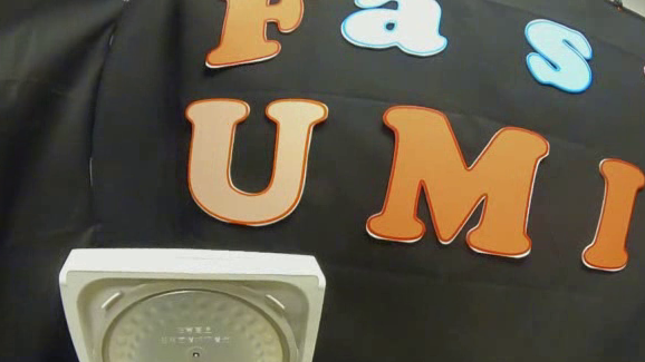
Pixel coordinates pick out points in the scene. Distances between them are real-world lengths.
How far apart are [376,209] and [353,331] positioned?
0.981ft

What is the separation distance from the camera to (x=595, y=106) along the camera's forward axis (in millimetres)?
661

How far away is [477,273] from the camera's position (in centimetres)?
66.7

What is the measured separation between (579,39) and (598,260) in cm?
64.1

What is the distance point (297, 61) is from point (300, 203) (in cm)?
35.9

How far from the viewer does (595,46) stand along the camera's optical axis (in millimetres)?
674

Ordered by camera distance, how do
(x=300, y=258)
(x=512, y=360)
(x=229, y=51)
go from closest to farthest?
(x=300, y=258) → (x=512, y=360) → (x=229, y=51)

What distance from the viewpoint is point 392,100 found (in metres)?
0.72

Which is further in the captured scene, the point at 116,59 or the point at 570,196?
the point at 116,59

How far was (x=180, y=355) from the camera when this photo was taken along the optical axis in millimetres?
282

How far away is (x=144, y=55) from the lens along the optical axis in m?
0.83

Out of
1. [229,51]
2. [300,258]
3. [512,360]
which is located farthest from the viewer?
[229,51]

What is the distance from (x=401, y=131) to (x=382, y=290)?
1.209 feet

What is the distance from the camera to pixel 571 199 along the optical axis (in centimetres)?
65.3

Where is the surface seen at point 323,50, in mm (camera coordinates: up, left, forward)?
(335, 5, 754)

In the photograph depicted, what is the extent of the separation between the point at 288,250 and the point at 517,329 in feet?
1.81

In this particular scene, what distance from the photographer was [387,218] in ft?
2.27

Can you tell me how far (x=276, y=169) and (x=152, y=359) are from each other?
0.52 metres

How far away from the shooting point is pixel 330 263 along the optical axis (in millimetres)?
710

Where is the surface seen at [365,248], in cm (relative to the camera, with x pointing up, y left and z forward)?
(-15.4, -8.6, 70.0)

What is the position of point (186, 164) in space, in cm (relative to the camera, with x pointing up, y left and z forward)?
(5.8, 31.9, 80.9)

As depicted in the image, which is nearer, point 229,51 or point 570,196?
point 570,196
